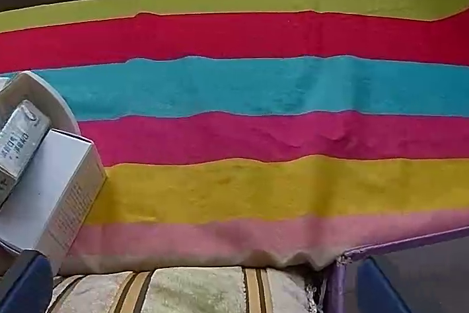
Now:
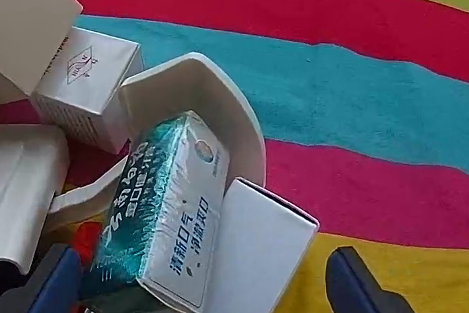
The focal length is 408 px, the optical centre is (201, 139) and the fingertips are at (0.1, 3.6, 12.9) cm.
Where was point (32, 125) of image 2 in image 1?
out of view
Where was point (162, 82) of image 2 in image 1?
[12, 90]
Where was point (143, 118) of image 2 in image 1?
[9, 113]
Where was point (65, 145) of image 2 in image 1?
out of view
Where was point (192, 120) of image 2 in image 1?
[25, 103]
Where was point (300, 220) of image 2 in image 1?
[82, 142]
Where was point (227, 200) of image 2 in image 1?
[45, 139]
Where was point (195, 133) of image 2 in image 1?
[26, 108]
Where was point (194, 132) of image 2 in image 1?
[26, 108]
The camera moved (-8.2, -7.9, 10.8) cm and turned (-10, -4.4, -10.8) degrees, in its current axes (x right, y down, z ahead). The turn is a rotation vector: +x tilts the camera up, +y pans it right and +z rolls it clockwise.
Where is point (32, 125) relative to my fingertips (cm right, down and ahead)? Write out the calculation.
In image 1: out of view, so can't triangulate
Depth ≈ 17.3 cm
Right of the camera ≈ -7.7 cm
Down from the camera ≈ -0.6 cm
From the fingertips = (right, down, depth) - fingertips = (-7.7, -0.6, 17.3) - (0.1, 3.6, 12.9) = (-7.8, -4.2, 4.4) cm
Is that point where the fingertips would close? no
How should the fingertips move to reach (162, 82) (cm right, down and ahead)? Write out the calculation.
In image 1: (12, 90)
Lens distortion: too large to triangulate
Depth ≈ 14.7 cm
Right of the camera = (x - centre x) × depth / focal length = (162 - 201) × 14.7 / 408 = -1.4 cm
Down from the camera = (y - centre y) × depth / focal length = (82 - 139) × 14.7 / 408 = -2.1 cm
From the fingertips = (right, down, depth) - fingertips = (-1.4, -2.1, 14.7) - (0.1, 3.6, 12.9) = (-1.5, -5.7, 1.8) cm
Is that point where the fingertips would close? no
